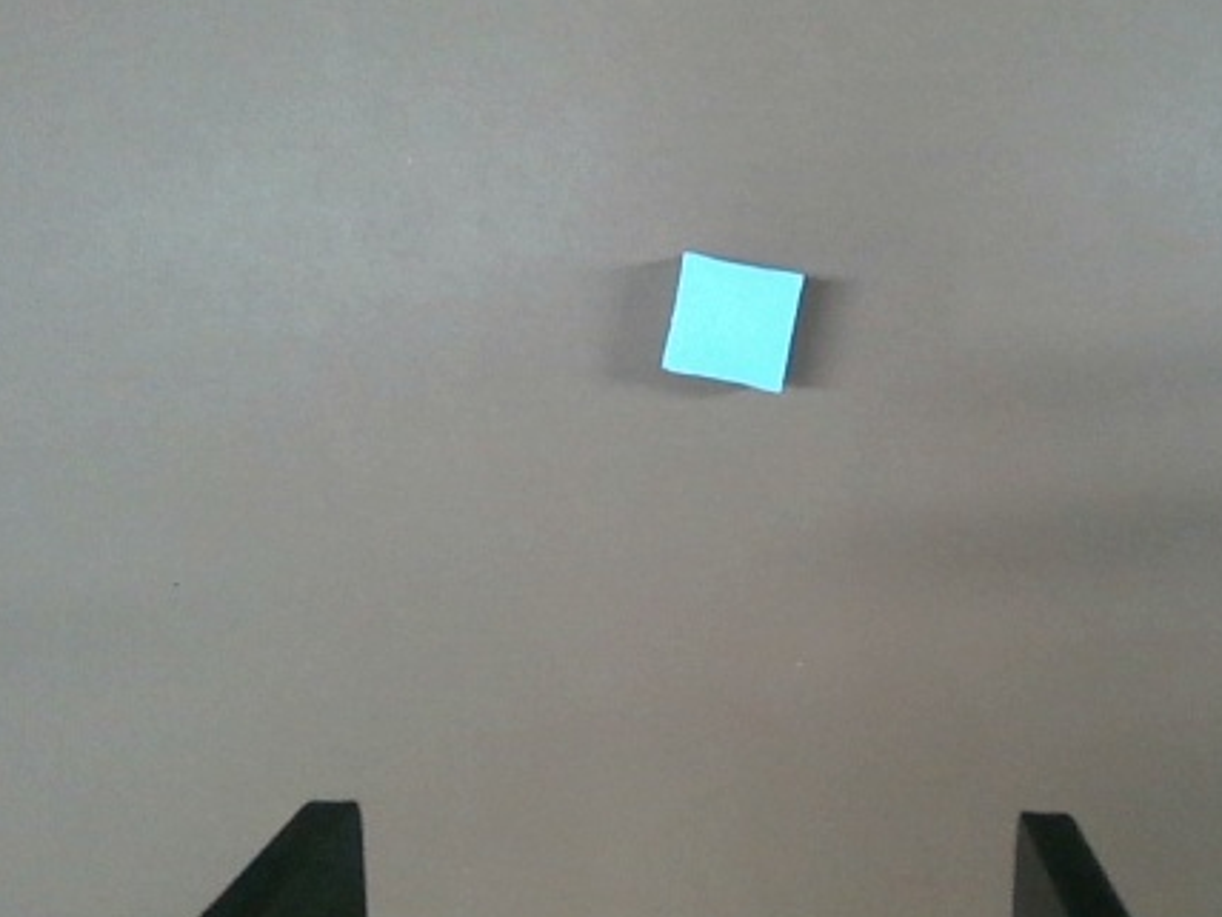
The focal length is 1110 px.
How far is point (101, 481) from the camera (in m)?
0.60
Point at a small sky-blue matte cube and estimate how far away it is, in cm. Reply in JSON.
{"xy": [735, 309], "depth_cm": 54.3}
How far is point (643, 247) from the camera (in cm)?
59.1
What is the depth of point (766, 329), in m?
0.55
